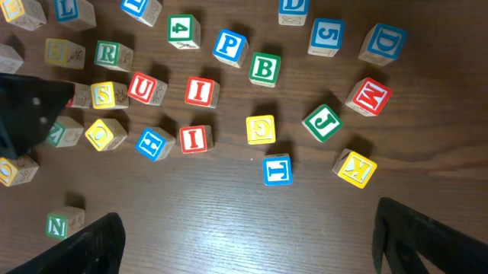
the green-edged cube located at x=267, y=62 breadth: 3.0 centimeters.
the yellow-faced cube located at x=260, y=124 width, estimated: 3.0 centimeters.
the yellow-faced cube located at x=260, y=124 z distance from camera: 27.0 centimeters.
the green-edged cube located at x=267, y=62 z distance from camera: 26.6 centimeters.
